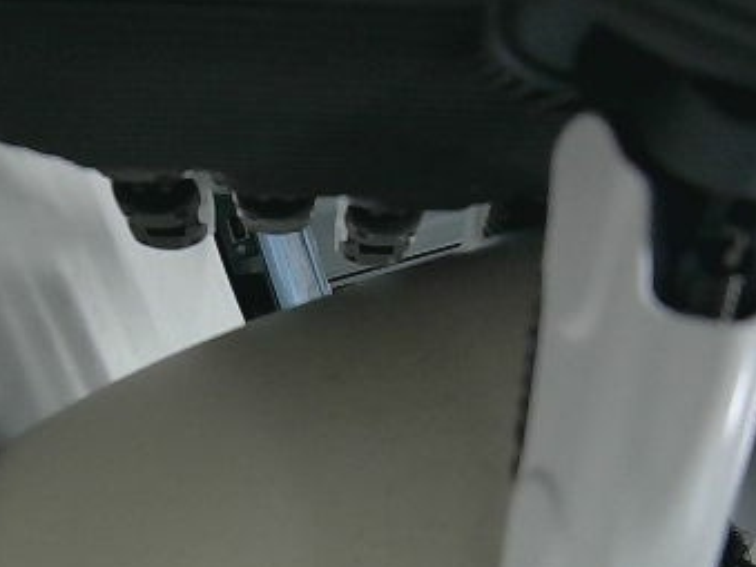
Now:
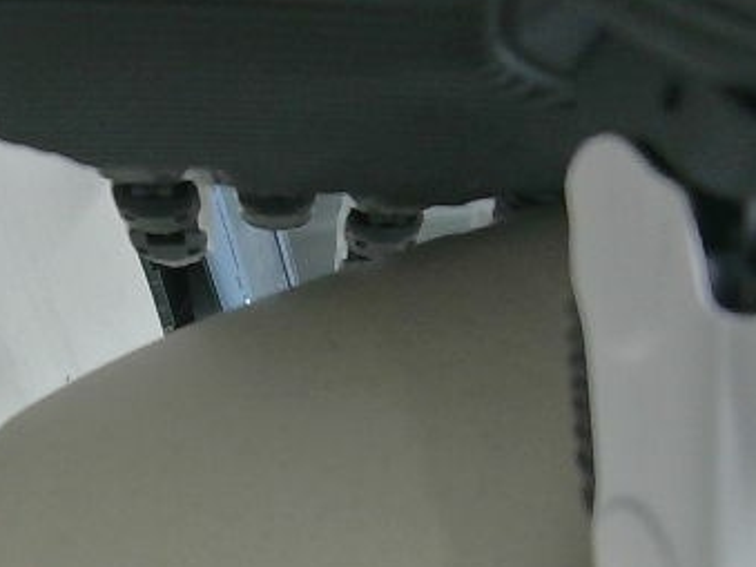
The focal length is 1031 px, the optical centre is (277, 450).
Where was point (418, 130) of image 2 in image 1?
on the gripper
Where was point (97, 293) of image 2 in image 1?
hidden
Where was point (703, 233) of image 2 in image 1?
on the gripper
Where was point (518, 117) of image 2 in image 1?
on the gripper
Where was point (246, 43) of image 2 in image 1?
on the gripper
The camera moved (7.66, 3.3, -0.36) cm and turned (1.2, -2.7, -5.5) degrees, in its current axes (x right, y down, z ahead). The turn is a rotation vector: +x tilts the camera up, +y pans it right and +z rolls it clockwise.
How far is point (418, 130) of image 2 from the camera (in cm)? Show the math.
Match in image 1: it moves with the camera, so can't triangulate
Depth ~ 8.9 cm
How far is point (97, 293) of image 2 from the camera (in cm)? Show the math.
Match in image 1: hidden, so can't triangulate
Depth ~ 42.7 cm
